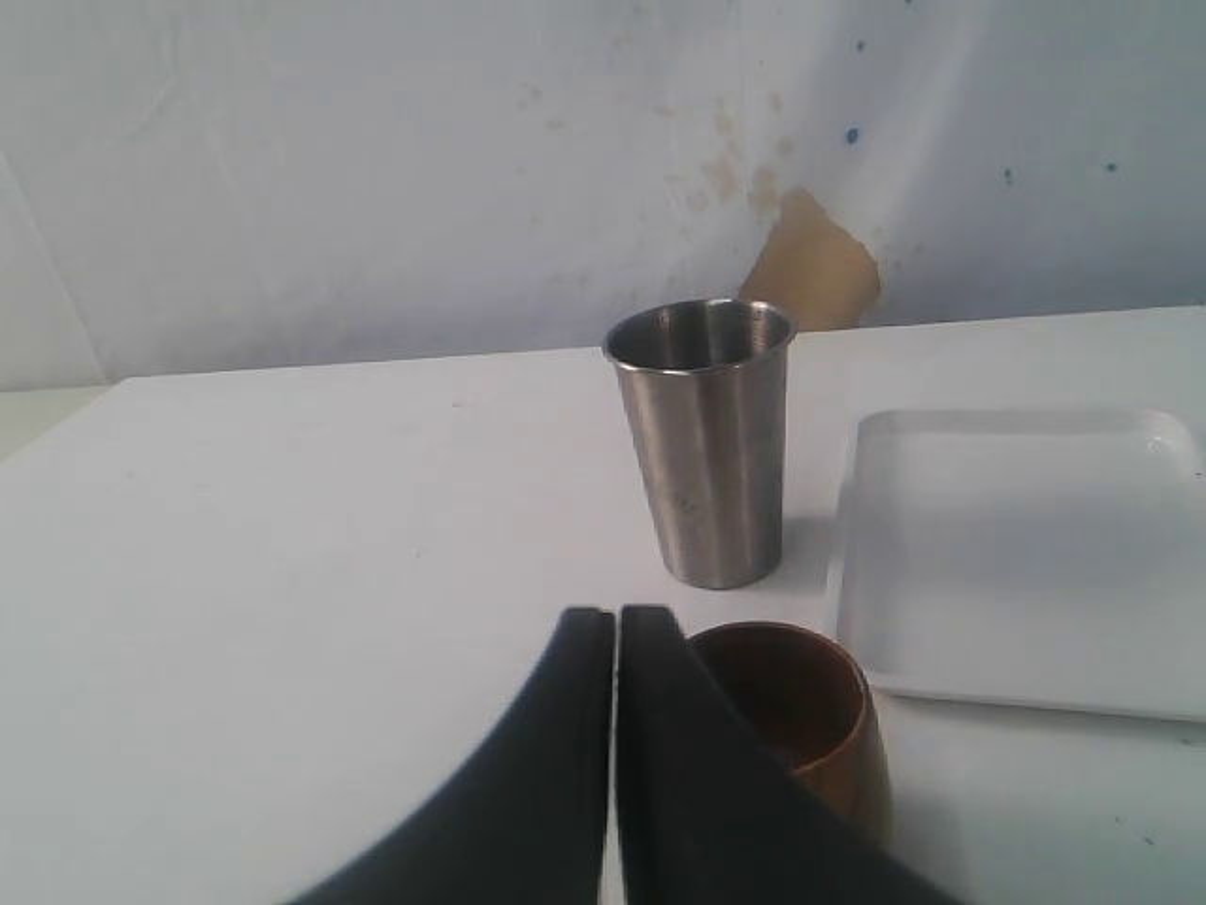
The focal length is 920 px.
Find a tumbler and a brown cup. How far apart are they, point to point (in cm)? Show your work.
Tumbler: pixel (701, 444), depth: about 38.3 cm
Brown cup: pixel (801, 717), depth: about 29.4 cm
Difference across the image: about 8.6 cm
Depth difference = 38.3 - 29.4 = 8.9 cm
Total distance = sqrt(difference across the image^2 + depth difference^2) = sqrt(8.6^2 + 8.9^2) = 12.4 cm
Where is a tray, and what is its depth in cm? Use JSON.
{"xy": [1027, 555], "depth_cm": 42.3}
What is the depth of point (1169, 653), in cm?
35.9
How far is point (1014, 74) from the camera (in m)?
0.662
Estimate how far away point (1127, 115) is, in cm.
66.3
